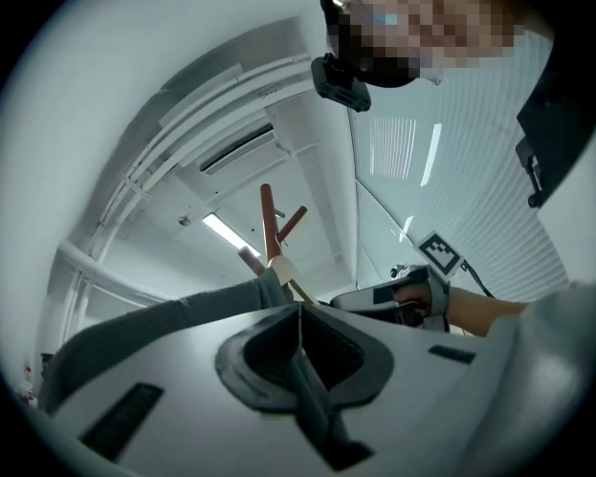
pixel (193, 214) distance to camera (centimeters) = 197
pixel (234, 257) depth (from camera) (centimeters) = 315
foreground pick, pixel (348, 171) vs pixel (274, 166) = pixel (348, 171)
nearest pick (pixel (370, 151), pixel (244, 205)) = pixel (370, 151)
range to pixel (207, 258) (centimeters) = 258
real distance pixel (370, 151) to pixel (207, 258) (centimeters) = 306
